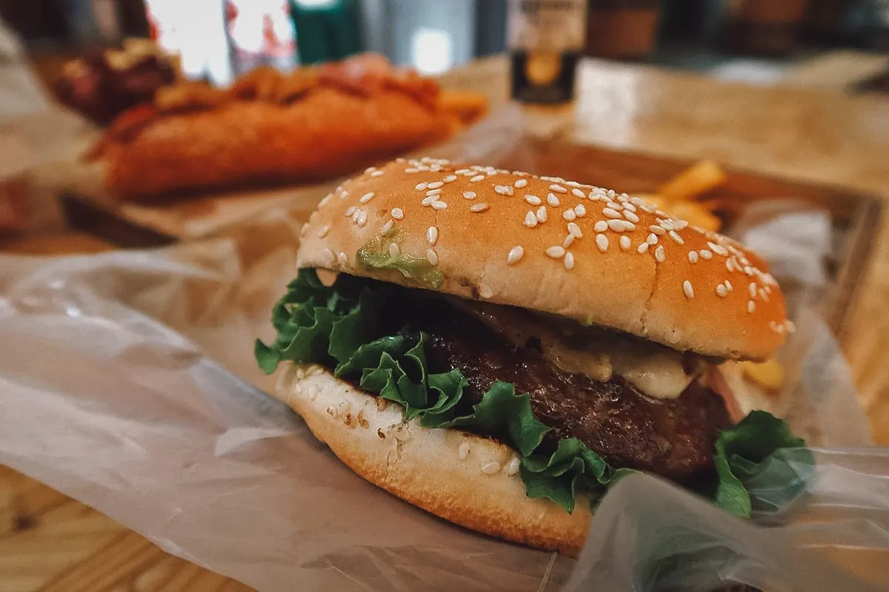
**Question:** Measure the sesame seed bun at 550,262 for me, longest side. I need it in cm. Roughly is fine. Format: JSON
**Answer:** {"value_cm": 10}

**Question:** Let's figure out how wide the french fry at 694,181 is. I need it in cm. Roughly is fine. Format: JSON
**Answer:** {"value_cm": 1}

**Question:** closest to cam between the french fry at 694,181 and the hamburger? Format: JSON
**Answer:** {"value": "hamburger"}

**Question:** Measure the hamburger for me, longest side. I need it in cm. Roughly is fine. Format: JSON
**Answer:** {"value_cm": 12}

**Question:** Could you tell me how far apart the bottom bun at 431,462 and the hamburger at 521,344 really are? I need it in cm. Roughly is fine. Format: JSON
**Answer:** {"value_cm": 3}

